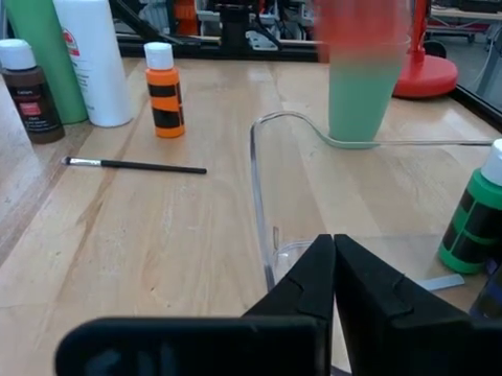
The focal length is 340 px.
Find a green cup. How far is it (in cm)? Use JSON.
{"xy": [363, 76], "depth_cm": 35.5}
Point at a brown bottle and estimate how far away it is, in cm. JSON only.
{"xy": [21, 72], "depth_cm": 32.1}
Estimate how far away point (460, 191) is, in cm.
35.0
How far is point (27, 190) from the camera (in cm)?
29.9
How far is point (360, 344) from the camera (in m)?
0.076
